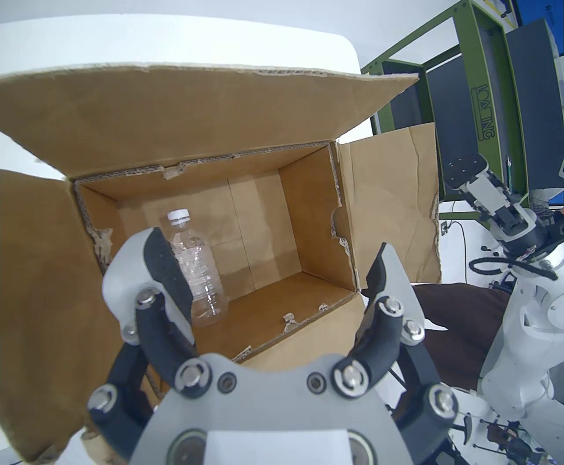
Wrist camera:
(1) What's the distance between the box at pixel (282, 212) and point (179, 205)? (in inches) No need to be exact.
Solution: 8 inches
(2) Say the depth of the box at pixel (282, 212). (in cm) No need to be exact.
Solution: 44 centimetres
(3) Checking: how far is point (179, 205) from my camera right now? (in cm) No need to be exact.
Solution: 35 centimetres
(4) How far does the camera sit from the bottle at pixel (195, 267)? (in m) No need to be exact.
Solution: 0.33 metres
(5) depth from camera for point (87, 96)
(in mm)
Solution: 91 millimetres
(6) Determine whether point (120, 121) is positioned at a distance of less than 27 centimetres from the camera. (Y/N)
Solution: Y
